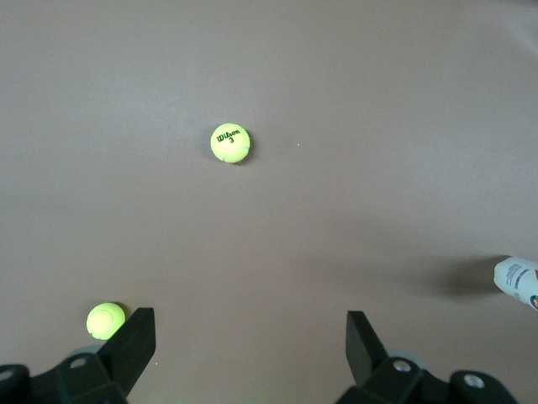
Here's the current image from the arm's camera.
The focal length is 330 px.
Query: To pick up the yellow-green tennis ball @ (x=230, y=140), how wide is it across?
Result: About 2.6 inches
